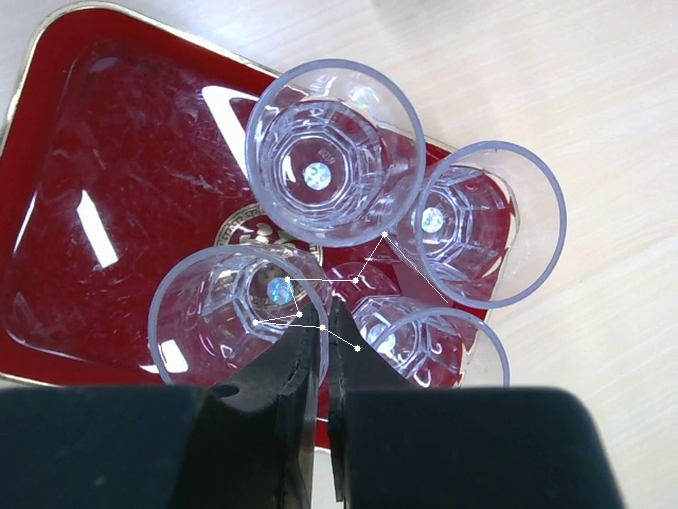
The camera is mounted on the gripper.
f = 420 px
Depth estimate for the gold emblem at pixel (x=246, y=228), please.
20.8 centimetres
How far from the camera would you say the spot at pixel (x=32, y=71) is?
17.0 centimetres
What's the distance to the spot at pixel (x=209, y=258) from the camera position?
19.0 centimetres
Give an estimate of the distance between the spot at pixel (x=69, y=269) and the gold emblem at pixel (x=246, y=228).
8.4 centimetres
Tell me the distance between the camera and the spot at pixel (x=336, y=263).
21.9 centimetres
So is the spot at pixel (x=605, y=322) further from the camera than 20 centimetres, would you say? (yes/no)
yes
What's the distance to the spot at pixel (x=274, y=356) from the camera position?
9.4 centimetres
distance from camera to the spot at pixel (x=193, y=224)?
20.4 centimetres
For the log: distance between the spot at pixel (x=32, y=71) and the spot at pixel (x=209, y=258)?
10.4 centimetres
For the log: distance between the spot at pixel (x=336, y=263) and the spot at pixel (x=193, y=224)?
7.4 centimetres
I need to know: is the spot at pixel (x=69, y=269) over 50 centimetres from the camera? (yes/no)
no
